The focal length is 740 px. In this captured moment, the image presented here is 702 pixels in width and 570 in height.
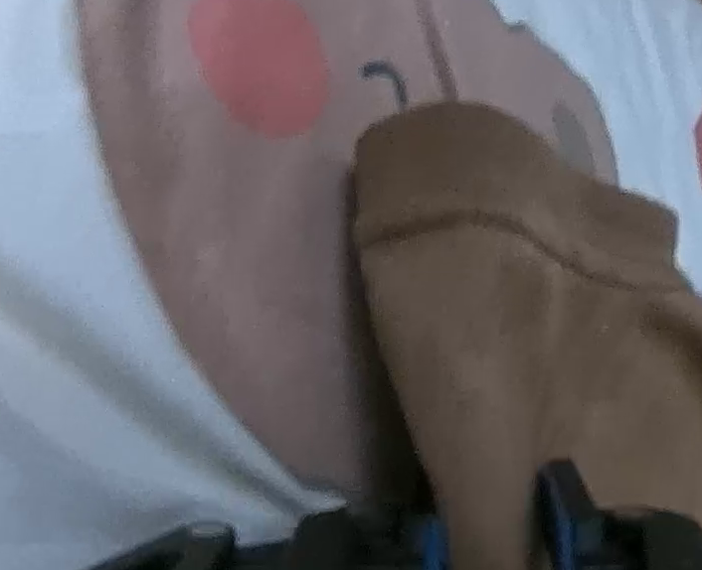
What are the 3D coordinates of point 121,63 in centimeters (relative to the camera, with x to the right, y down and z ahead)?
(-4.3, -4.0, 12.5)

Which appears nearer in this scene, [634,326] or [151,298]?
[151,298]

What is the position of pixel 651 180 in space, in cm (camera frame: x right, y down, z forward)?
(12.3, -4.4, 28.5)

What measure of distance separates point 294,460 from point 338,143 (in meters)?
0.069

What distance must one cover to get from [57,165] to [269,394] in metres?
0.057

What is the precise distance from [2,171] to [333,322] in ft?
0.240

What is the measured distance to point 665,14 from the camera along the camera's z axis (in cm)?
34.4

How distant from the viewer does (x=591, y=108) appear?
25.9 centimetres

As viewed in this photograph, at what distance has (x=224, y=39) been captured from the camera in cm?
14.3

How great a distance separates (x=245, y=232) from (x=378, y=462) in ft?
0.178

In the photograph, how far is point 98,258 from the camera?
0.376 ft

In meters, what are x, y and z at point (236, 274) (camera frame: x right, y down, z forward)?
(-0.021, -0.002, 0.136)

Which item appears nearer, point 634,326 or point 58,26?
point 58,26

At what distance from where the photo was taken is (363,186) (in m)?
0.154

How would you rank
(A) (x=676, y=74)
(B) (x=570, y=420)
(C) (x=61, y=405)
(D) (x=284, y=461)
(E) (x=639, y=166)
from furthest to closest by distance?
1. (A) (x=676, y=74)
2. (E) (x=639, y=166)
3. (B) (x=570, y=420)
4. (D) (x=284, y=461)
5. (C) (x=61, y=405)

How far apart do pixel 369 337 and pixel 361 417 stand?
0.017 meters

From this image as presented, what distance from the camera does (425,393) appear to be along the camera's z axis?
0.130 metres

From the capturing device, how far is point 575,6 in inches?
10.55

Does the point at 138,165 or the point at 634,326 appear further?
the point at 634,326

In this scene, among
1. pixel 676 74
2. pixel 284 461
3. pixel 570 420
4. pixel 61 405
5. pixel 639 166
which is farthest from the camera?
pixel 676 74

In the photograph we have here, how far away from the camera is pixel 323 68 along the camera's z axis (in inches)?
6.35

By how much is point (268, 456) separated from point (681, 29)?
1.118 feet

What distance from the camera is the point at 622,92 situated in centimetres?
28.1
